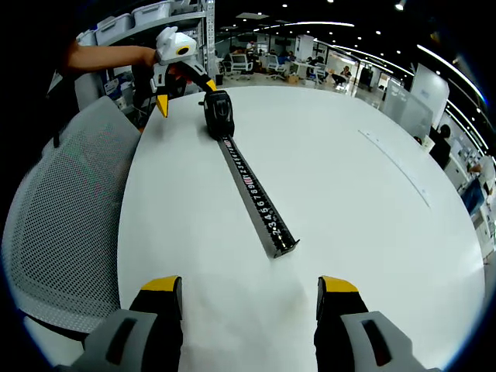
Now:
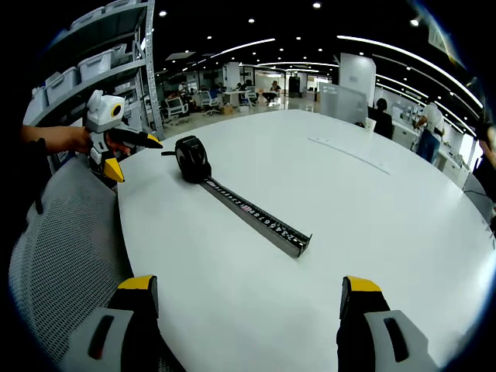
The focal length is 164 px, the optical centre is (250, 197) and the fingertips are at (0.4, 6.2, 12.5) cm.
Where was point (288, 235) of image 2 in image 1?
[275, 229]
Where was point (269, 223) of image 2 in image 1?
[262, 206]
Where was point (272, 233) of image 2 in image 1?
[259, 219]
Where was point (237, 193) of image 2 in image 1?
[247, 161]
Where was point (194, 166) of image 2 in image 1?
[216, 121]
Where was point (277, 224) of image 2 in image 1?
[269, 210]
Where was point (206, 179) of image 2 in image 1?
[225, 138]
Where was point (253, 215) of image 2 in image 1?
[249, 190]
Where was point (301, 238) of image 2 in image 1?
[287, 239]
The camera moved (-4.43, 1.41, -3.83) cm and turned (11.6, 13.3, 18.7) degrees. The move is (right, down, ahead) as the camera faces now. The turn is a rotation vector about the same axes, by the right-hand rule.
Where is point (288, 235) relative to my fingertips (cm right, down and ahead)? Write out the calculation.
Same point in image 1: (275, 229)
Lens distortion: small
Corrected for the turn = (275, 229) rotated by (-11.6, -13.3, -18.7) degrees = (252, 260)
Shift in x = 252 - 288 = -36 px
Pixels from centre = 252 - 250 = 2 px
Depth = (focal length * move right - pixels from centre * move ahead) / shift = (164 * (-4.43) - 2 * (-3.83)) / (-36) = (-726.52 - (-7.66)) / (-36) = -718.86 / (-36) = 20.0 cm
Right of the camera ~ 4.8 cm
Down from the camera ~ 4.9 cm
From the fingertips = (right, down, depth) - fingertips = (4.8, 4.9, 20.0) - (0.4, 6.2, 12.5) = (4.4, -1.3, 7.5) cm
If I closed now, would that point be between the fingertips? no
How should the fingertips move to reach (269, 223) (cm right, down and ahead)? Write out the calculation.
Same point in image 1: (262, 206)
Lens distortion: small
Corrected for the turn = (262, 206) rotated by (-11.6, -13.3, -18.7) degrees = (232, 242)
Shift in x = 232 - 269 = -37 px
Pixels from centre = 232 - 250 = -18 px
Depth = (focal length * move right - pixels from centre * move ahead) / shift = (164 * (-4.43) - (-18) * (-3.83)) / (-37) = (-726.52 - 68.94) / (-37) = -795.46 / (-37) = 21.5 cm
Right of the camera = (x - centre x) * depth / focal length = (269 - 250) * 21.5 / 164 = 2.5 cm
Down from the camera = (y - centre y) * depth / focal length = (223 - 197) * 21.5 / 164 = 3.4 cm
From the fingertips = (right, down, depth) - fingertips = (2.5, 3.4, 21.5) - (0.4, 6.2, 12.5) = (2.1, -2.8, 9.0) cm
If I closed now, would that point be between the fingertips? no
